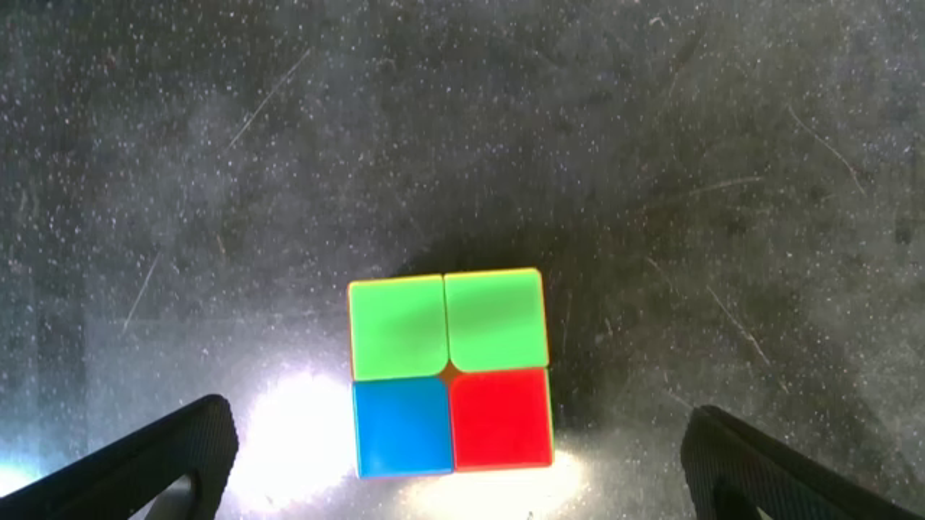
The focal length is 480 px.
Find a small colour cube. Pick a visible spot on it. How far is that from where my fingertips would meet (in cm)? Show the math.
Where the fingertips would meet: pixel (461, 409), depth: about 9.9 cm
Small colour cube: pixel (499, 399), depth: about 12.0 cm
Ahead = object depth - fingertip depth = 12.0 - 9.9 = 2.1 cm
Right of the fingertips: about 1.0 cm
Down from the fingertips: about 0.4 cm
Distance = sqrt(ahead^2 + right^2 + down^2) = sqrt(2.1^2 + 1.0^2 + 0.4^2) = 2.4 cm
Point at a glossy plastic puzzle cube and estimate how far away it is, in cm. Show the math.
Position in the image: (448, 331)
Edge pixels: (443, 277), (456, 470)
Span in the image = sqrt((456 - 443)^2 + (470 - 277)^2) = 193 px
Actual span: about 4.9 cm
Distance = focal length * actual span / span in the image = 480 * 4.9 / 193 = 12.2 cm
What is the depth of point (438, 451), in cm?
12.0
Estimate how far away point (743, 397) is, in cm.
16.8
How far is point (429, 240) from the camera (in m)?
0.17
